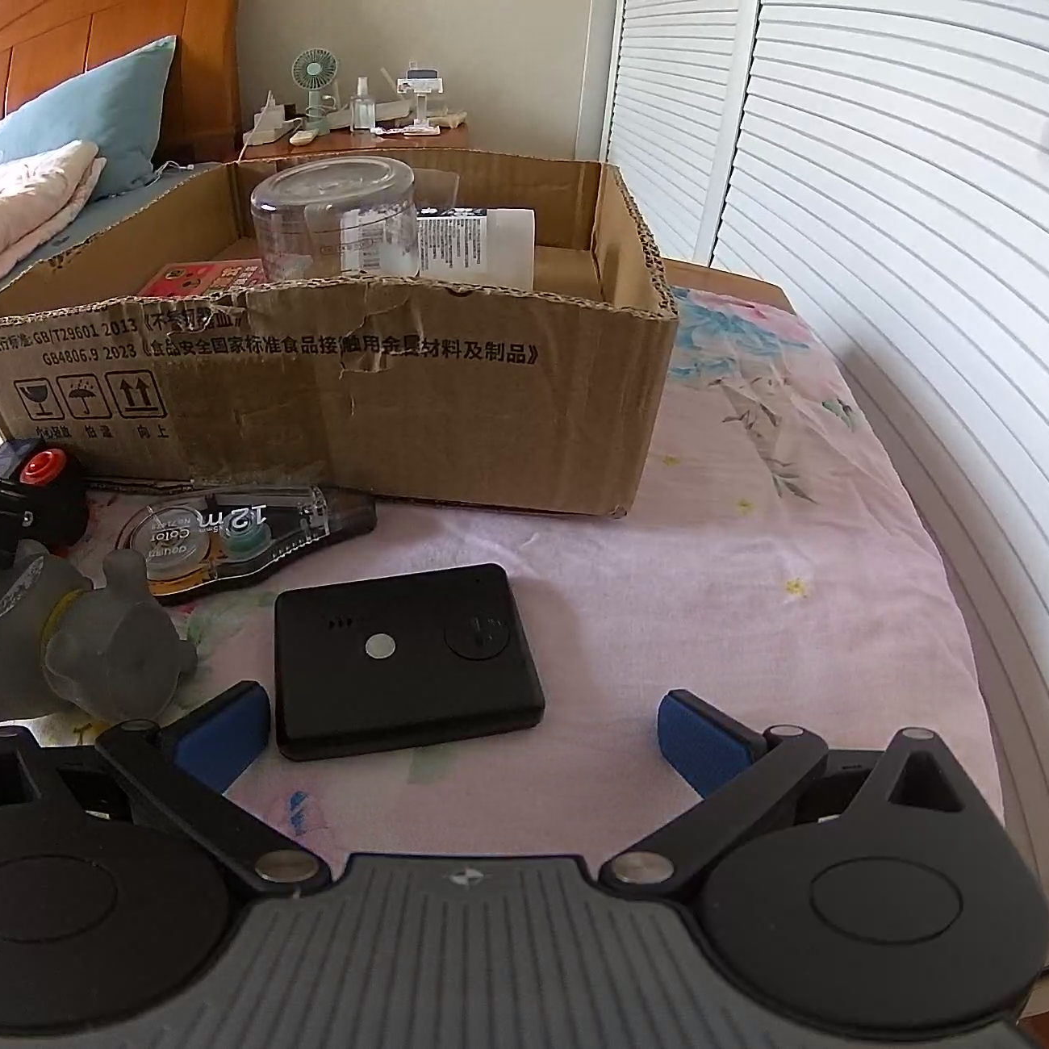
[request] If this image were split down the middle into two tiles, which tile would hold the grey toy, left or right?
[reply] left
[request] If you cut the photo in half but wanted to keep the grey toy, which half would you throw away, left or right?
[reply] right
